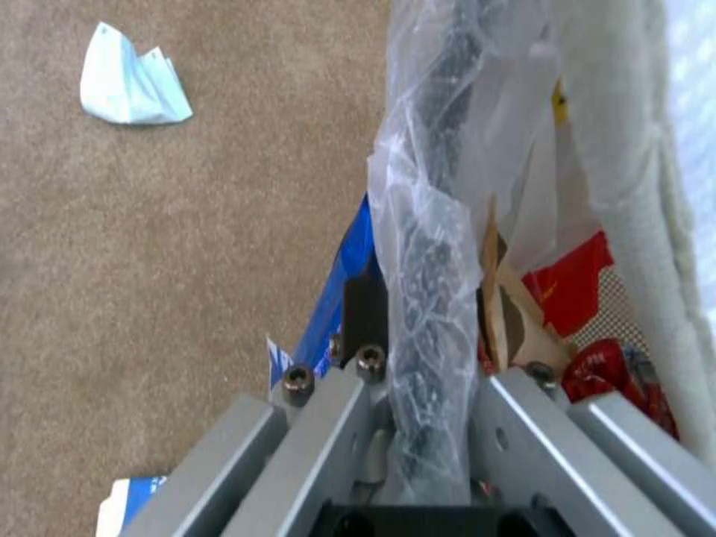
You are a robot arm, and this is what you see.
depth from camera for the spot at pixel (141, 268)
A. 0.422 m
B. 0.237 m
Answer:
A
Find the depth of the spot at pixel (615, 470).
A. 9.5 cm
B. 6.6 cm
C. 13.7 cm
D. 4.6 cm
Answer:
B
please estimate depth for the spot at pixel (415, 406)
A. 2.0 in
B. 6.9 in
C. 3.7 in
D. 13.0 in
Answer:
C
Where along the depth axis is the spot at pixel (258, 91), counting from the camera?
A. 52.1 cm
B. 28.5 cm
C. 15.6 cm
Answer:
A
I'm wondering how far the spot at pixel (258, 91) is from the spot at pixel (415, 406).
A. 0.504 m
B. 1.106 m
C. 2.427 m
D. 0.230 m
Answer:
A
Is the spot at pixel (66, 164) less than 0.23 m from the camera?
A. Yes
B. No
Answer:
B
